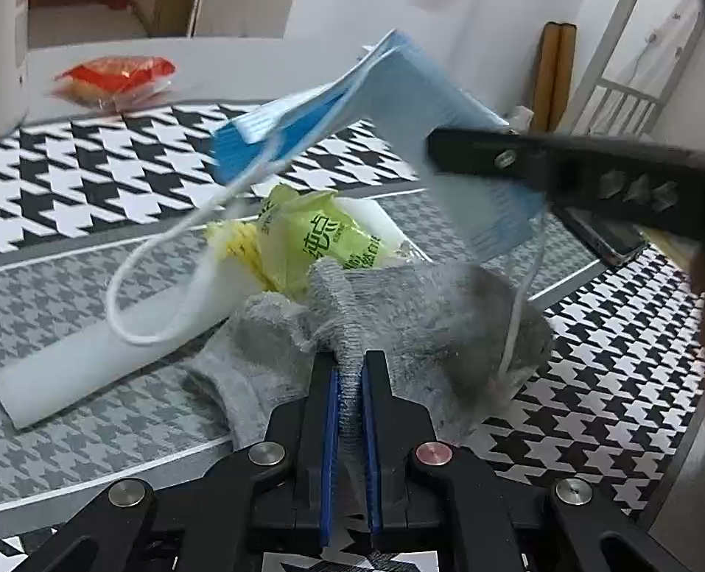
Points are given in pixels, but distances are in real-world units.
How far is the spot at column 458, row 192 located from the spot at column 60, row 1?
~384.5 cm
As seen in the photo, which lies farther from the camera: the spot at column 692, row 87 or the spot at column 458, row 192?
The farther one is the spot at column 692, row 87.
What's the depth to the spot at column 56, row 477?
It's roughly 11.3 cm from the lens.
How far is the spot at column 298, row 313 from where the picture was taken?
About 12.5 cm from the camera.
Depth reading at the spot at column 60, row 1?
243.1 cm.
What's the camera's distance to the spot at column 309, row 481?
That's 7.5 cm.
For the log: distance between the spot at column 298, row 313 and the spot at column 519, row 405?
Just about 12.1 cm.
